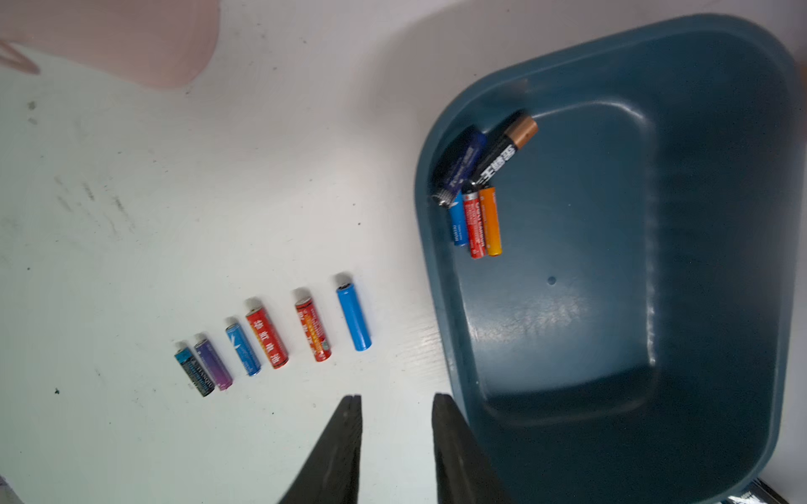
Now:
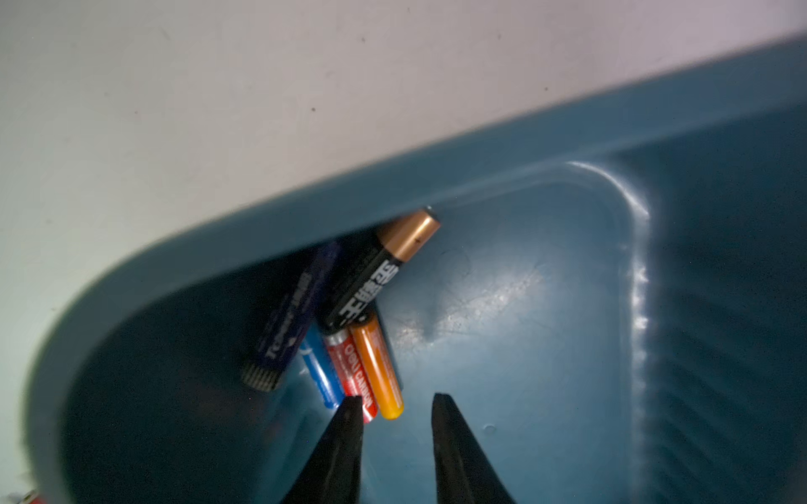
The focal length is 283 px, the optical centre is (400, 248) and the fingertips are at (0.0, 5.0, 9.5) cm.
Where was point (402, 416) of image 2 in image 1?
[501, 255]
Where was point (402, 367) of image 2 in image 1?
[503, 222]
